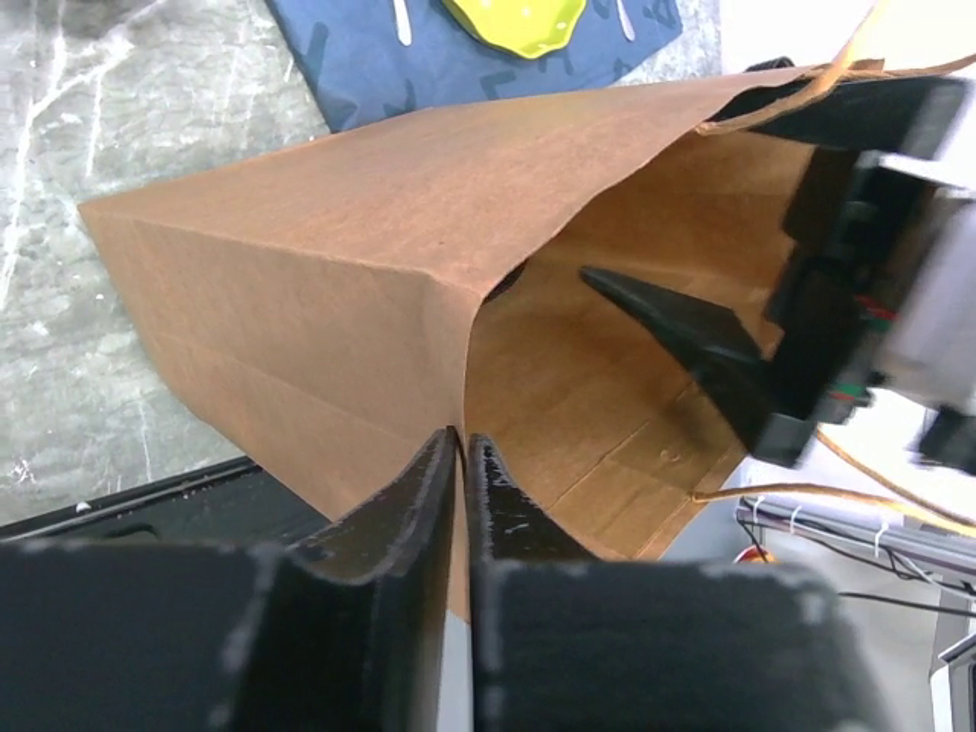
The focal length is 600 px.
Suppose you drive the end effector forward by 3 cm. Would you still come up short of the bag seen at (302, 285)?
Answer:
Yes.
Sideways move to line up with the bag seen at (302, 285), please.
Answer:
Left by 5 cm.
